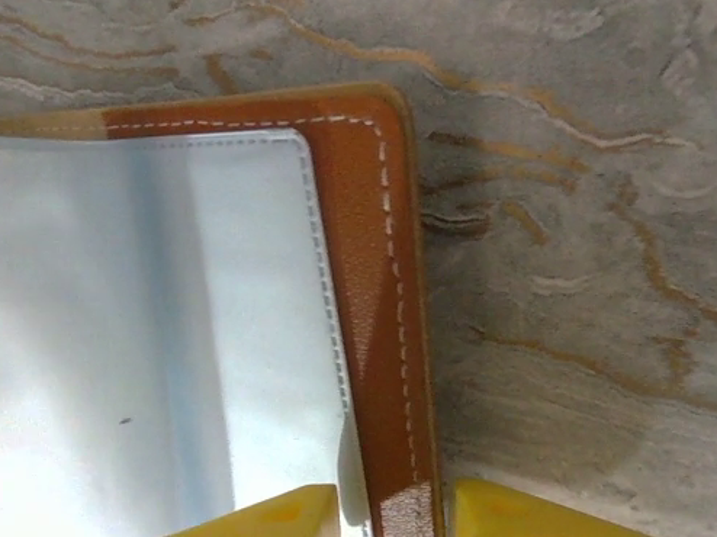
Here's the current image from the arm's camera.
Give me the depth of the surface at (497, 507).

7.7 centimetres

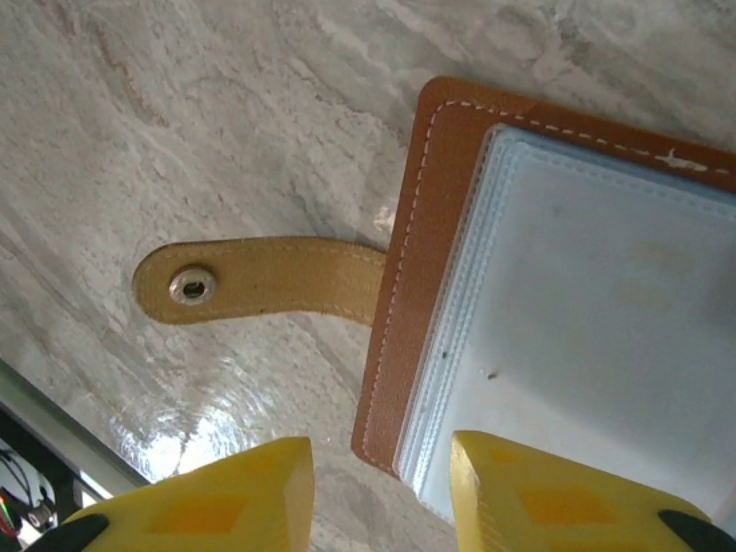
Give me the depth of the surface at (230, 107).

12.8 centimetres

